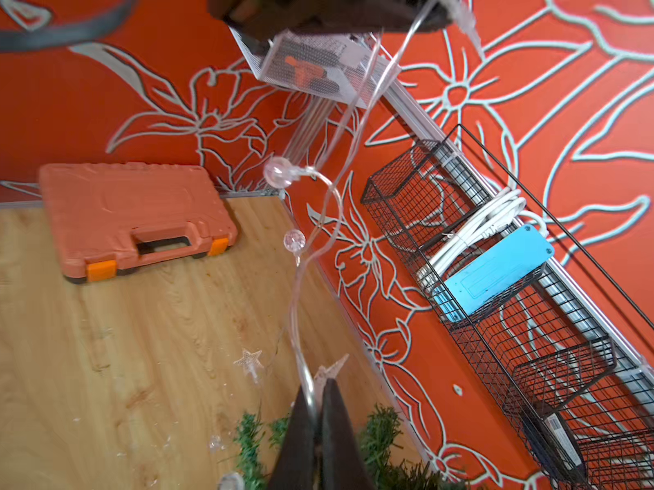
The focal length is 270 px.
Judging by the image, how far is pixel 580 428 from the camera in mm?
435

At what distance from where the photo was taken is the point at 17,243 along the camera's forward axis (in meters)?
0.385

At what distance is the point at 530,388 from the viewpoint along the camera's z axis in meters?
0.469

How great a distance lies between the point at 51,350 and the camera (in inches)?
13.74

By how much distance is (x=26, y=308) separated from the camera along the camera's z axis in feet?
1.167

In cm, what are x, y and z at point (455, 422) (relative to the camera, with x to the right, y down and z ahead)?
(25.7, 33.1, 56.7)

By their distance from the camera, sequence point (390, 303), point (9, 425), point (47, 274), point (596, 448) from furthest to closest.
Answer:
point (390, 303) > point (596, 448) > point (47, 274) > point (9, 425)

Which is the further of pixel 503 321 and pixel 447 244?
pixel 503 321

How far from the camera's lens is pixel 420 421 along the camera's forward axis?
61.7 cm

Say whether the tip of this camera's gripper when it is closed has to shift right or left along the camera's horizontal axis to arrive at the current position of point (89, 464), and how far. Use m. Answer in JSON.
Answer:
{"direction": "left", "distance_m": 0.276}

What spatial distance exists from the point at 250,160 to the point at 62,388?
0.525 m

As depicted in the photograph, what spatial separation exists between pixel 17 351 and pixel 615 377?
0.782m

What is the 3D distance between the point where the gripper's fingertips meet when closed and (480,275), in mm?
355

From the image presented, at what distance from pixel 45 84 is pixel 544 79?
68.6cm

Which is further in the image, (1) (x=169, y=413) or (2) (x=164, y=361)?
(2) (x=164, y=361)

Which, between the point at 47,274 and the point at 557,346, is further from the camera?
the point at 557,346

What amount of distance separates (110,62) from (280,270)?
0.441m

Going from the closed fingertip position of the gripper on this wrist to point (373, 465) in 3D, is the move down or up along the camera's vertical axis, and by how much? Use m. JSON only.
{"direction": "down", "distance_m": 0.133}

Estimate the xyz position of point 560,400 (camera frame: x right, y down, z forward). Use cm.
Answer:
(36.3, 22.7, 44.5)

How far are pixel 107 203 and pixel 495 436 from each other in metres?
0.777

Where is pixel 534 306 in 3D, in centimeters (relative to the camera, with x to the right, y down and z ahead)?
(31.6, 8.6, 43.1)

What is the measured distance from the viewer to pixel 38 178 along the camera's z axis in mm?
438

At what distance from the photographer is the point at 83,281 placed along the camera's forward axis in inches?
15.74

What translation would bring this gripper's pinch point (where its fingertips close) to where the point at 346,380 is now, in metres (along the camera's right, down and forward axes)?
(0.042, 0.213, 0.481)

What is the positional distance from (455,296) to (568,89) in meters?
0.303

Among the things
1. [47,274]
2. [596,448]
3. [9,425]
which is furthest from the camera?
[596,448]

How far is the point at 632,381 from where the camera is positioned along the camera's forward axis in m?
0.363
